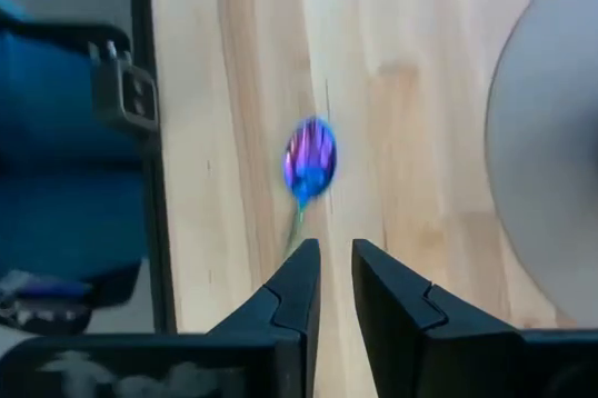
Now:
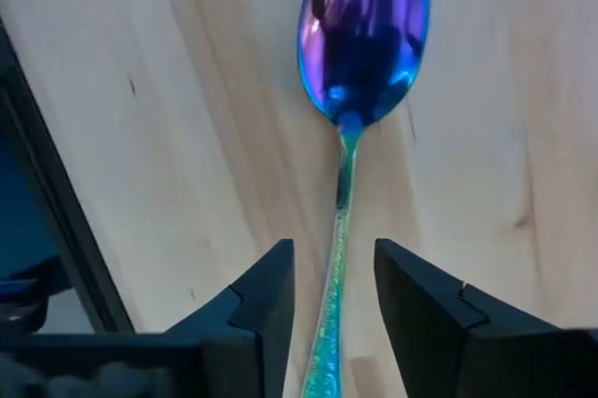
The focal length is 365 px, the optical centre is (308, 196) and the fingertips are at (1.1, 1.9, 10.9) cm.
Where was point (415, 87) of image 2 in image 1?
[333, 182]
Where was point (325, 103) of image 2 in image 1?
[292, 184]
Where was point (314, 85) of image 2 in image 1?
[287, 174]
